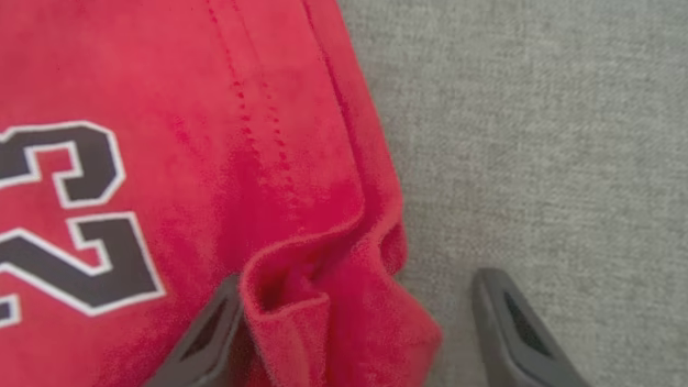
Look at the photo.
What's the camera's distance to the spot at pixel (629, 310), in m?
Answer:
0.090m
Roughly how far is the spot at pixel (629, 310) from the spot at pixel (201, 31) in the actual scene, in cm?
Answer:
10.2cm
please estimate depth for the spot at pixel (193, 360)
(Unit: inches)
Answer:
3.2in
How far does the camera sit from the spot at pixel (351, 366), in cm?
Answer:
9.1cm
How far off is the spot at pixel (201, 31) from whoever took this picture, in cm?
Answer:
12.0cm
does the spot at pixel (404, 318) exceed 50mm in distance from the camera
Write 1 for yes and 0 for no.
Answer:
1
